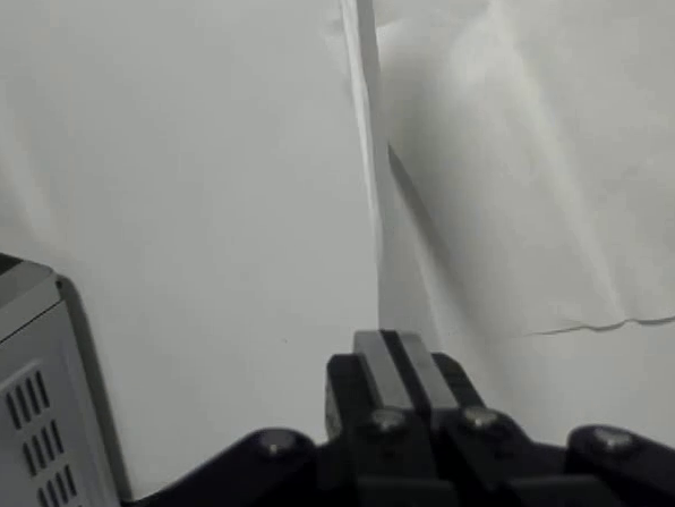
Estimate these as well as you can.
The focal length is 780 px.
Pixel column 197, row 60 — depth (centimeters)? 44.5 cm
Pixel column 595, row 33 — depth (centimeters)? 34.2 cm
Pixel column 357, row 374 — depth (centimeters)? 15.4 cm
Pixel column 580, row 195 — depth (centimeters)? 37.6 cm
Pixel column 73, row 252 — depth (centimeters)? 58.4 cm
